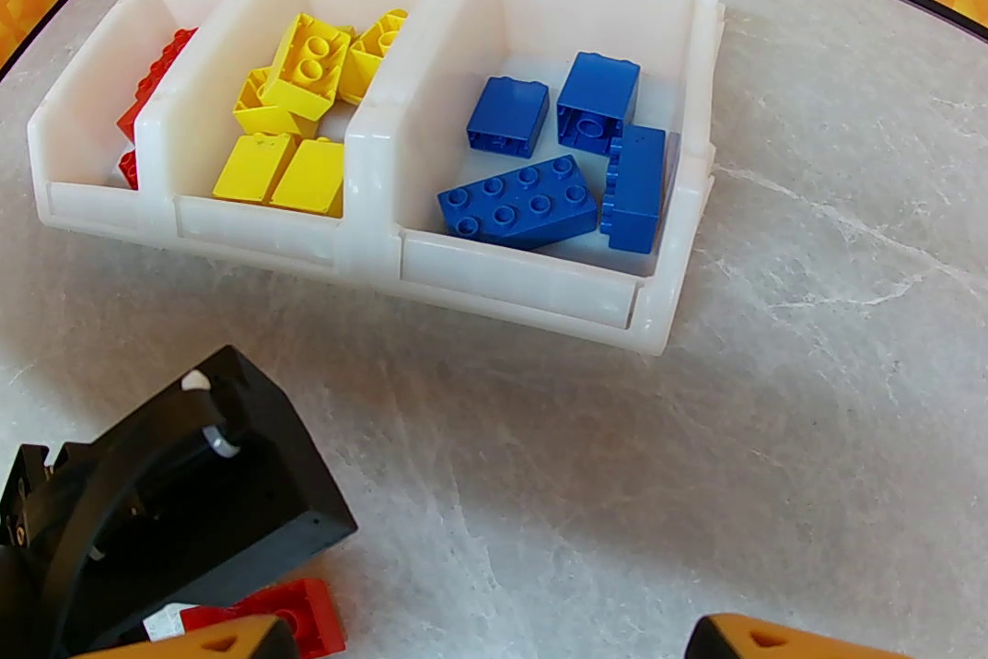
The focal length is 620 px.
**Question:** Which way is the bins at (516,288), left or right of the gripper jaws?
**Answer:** right

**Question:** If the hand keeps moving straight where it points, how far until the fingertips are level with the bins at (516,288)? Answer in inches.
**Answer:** 6.1

